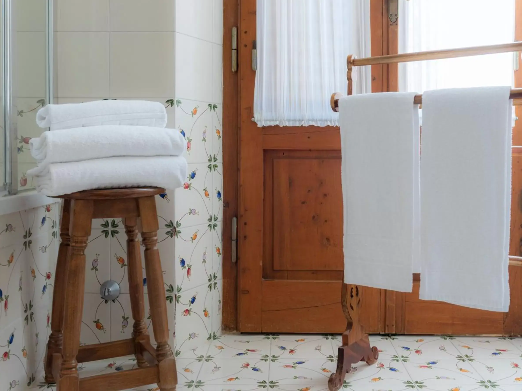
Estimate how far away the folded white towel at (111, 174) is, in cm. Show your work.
Opposite edges: (35, 179), (187, 170)
True size ≈ 37.4 cm
Apparent size = sqrt((187 - 35)^2 + (179 - 170)^2) = 152 px
Focal length ≈ 480 px
Depth = focal length * true size / apparent size = 480 * 37.4 / 152 = 118.1 cm
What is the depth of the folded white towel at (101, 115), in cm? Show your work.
Opposite edges: (36, 116), (166, 113)
True size ≈ 34.5 cm
Apparent size = sqrt((166 - 36)^2 + (116 - 113)^2) = 130 px
Depth = focal length * true size / apparent size = 480 * 34.5 / 130 = 127.4 cm
